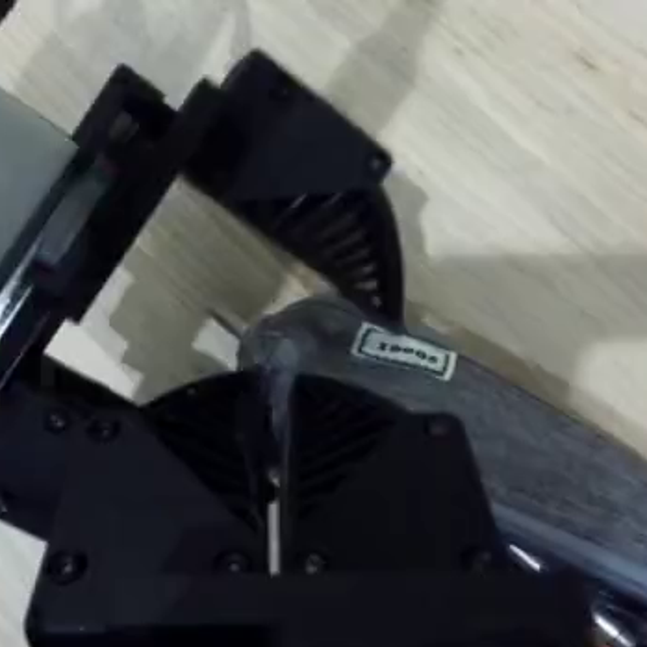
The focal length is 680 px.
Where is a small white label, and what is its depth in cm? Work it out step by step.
Location: (406, 349)
Endpoints: (354, 337), (455, 370)
Span in the image = sqrt((455 - 354)^2 + (370 - 337)^2) = 106 px
Actual span ≈ 3.7 cm
Depth = focal length * actual span / span in the image = 680 * 3.7 / 106 = 23.7 cm
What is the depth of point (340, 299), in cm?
27.2
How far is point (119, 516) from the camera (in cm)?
12.5
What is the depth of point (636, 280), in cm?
27.5
